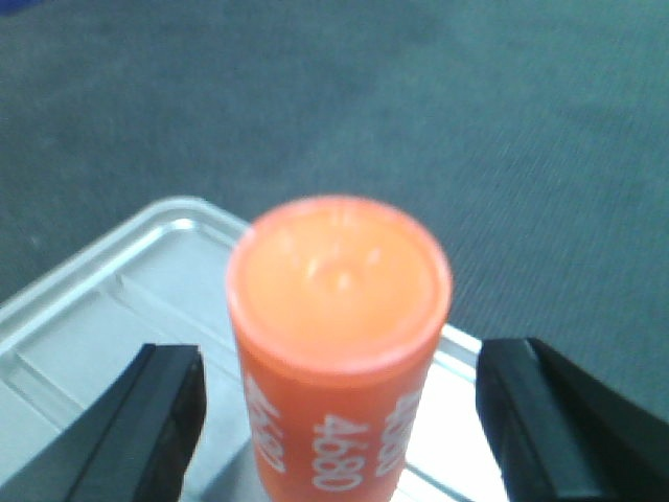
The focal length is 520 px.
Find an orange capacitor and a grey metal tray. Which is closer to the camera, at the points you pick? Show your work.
Orange capacitor: pixel (340, 282), depth ≈ 10.0 cm
Grey metal tray: pixel (147, 284), depth ≈ 20.0 cm
Depths: 10.0 < 20.0
Closer to the camera: orange capacitor
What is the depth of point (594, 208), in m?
0.243
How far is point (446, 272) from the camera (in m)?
0.104
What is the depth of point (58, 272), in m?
0.196
